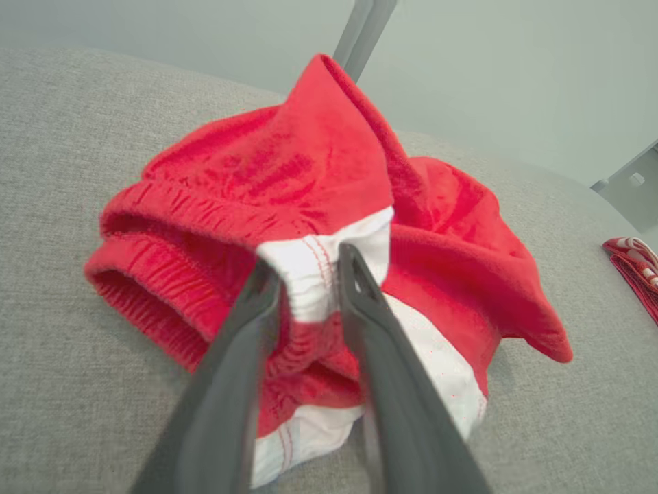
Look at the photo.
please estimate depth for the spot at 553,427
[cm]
about 20.1 centimetres
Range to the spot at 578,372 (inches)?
about 9.4 inches
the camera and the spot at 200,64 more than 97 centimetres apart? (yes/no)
no
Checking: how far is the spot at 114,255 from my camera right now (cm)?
about 10.4 centimetres
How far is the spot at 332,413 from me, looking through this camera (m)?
about 0.133 metres
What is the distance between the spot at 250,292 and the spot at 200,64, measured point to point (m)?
about 0.603 metres
